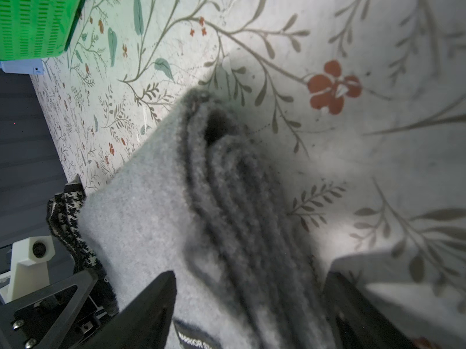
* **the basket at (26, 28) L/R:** Left
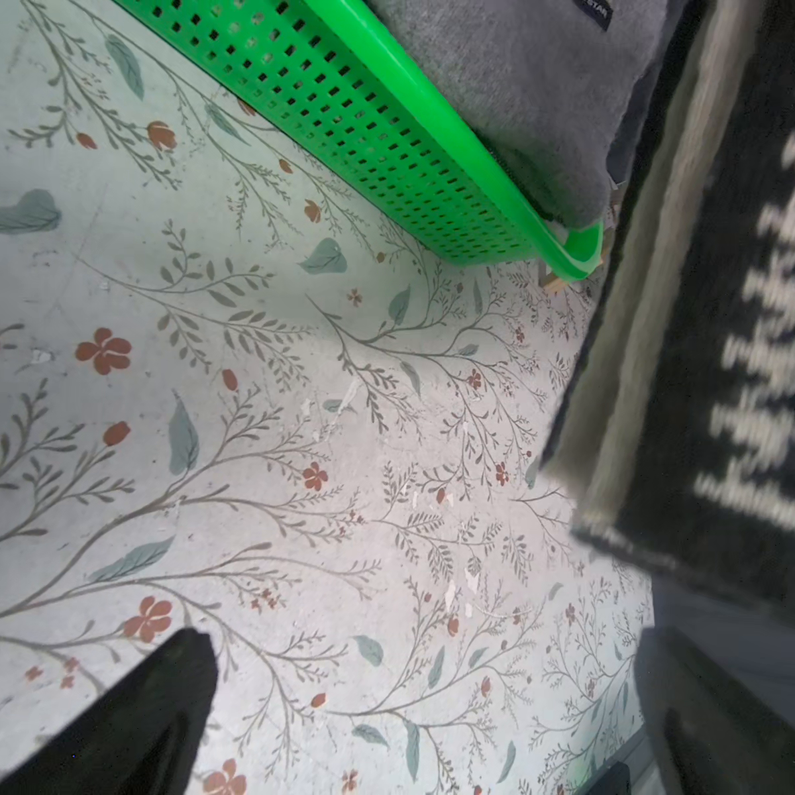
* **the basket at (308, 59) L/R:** Left
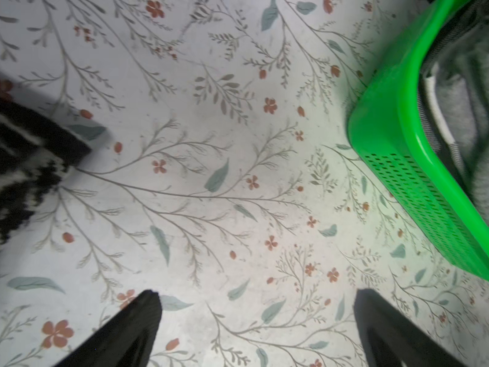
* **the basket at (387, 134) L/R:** Right
